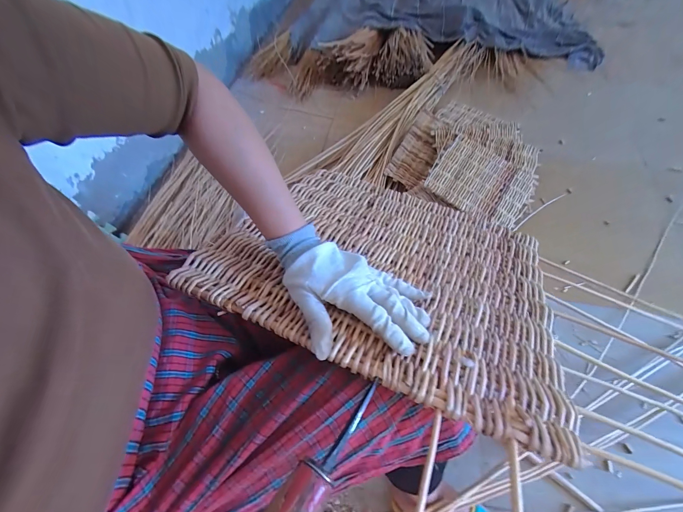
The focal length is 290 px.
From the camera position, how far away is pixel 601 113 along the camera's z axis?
47.33 inches

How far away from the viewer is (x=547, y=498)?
1.970 feet

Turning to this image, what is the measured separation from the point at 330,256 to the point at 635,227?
1068 millimetres

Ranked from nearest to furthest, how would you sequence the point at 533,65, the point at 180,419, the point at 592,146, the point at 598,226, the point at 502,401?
the point at 502,401 → the point at 180,419 → the point at 598,226 → the point at 592,146 → the point at 533,65

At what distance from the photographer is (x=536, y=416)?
0.271m

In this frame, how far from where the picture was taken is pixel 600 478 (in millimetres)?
613

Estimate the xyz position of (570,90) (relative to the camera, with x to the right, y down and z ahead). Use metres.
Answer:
(1.011, -0.730, 1.303)

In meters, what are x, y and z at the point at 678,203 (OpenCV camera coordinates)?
(1.045, -0.162, 0.913)

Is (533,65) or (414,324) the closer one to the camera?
(414,324)

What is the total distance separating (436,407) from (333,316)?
13.6cm

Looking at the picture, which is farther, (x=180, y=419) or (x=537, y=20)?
(x=537, y=20)

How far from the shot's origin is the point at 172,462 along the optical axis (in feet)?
0.970

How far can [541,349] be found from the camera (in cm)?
33.9

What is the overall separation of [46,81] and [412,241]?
0.440 m

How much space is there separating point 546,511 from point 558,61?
1.762 meters

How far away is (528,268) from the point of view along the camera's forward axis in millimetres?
478

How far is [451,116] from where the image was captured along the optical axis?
1.194 metres

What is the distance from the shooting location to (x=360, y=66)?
1288 mm

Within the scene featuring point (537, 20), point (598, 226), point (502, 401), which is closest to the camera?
point (502, 401)

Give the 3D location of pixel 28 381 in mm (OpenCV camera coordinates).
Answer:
(-180, 72, 169)

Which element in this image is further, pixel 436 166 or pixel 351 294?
pixel 436 166

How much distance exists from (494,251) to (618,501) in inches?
22.91

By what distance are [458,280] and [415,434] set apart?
0.686ft
